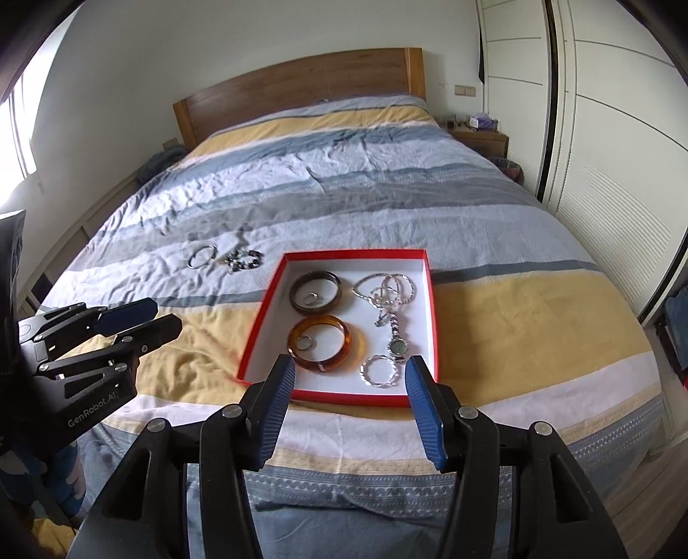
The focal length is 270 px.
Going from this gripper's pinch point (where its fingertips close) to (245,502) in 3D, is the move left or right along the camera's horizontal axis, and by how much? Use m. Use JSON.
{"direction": "left", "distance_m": 0.025}

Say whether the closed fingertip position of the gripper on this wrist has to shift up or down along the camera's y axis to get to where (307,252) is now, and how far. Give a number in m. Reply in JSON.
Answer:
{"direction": "up", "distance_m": 0.096}

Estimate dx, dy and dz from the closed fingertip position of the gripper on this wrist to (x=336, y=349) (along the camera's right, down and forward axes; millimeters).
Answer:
(-17, 29, 176)

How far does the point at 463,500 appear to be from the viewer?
40 millimetres

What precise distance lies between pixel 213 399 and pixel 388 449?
0.685ft

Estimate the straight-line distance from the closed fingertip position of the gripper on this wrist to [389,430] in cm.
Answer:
13.4

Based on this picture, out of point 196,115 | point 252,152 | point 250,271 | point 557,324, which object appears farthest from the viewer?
point 196,115

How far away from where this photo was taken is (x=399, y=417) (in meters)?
0.231

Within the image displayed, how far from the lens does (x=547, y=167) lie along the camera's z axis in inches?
41.00

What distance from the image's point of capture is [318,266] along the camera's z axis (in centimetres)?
39.1

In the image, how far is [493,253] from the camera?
1.223ft

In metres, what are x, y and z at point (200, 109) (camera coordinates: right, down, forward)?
(-1.135, -1.395, 1.405)

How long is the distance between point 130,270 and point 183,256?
0.199 metres

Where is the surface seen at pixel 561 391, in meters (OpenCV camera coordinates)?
(0.233, 0.108, 0.207)

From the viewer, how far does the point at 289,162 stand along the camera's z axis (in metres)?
0.848

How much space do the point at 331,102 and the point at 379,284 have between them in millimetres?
1568

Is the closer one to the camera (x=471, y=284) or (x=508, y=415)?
(x=508, y=415)

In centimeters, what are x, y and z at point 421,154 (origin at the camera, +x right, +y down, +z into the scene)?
(23.1, -45.4, 76.0)

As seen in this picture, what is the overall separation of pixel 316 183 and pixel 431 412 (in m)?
0.672

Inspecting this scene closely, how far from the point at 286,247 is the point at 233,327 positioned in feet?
0.580

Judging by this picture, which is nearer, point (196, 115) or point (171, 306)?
point (171, 306)

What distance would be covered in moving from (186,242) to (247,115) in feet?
5.073

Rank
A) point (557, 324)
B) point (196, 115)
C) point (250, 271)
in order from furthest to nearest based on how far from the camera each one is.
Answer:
1. point (196, 115)
2. point (250, 271)
3. point (557, 324)

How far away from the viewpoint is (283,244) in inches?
18.20

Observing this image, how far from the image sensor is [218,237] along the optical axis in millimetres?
523

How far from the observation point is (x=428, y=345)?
11.51 inches

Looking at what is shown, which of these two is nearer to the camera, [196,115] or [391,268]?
[391,268]
